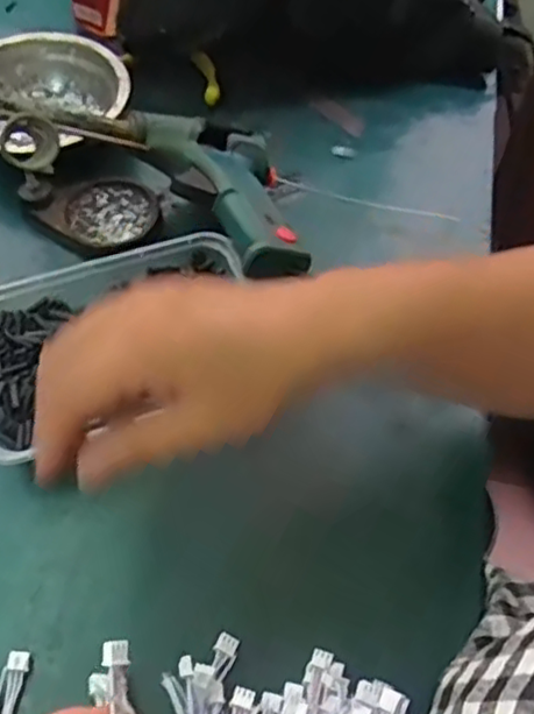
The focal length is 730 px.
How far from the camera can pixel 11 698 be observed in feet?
1.037

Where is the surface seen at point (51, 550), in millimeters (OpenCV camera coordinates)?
(-107, 96, 357)

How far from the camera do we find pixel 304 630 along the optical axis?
34.1 centimetres

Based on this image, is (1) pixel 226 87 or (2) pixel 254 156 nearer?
(2) pixel 254 156

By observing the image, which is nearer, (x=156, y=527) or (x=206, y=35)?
(x=156, y=527)

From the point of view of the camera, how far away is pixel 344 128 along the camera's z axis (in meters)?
0.544

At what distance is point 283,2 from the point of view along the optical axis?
574mm

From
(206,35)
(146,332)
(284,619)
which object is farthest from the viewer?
(206,35)

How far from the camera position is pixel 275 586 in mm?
357

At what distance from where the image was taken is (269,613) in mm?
347

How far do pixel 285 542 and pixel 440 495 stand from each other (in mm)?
83

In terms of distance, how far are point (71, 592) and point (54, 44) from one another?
15.47 inches

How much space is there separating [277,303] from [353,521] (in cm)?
14.7

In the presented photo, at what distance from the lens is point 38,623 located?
34.0 centimetres

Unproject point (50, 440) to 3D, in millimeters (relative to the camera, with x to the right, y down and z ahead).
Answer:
(-79, 31, 265)

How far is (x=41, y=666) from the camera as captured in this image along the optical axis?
32.9 cm

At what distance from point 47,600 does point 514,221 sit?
2.846 feet

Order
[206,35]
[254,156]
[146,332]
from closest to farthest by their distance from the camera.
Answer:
[146,332] < [254,156] < [206,35]

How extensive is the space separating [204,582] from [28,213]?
27.2 cm

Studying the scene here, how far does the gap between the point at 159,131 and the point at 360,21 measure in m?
0.205

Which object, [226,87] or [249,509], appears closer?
[249,509]

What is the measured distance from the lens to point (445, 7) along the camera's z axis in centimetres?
51.9

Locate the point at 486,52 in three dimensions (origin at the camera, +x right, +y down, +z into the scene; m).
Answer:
(0.160, -0.222, 0.547)
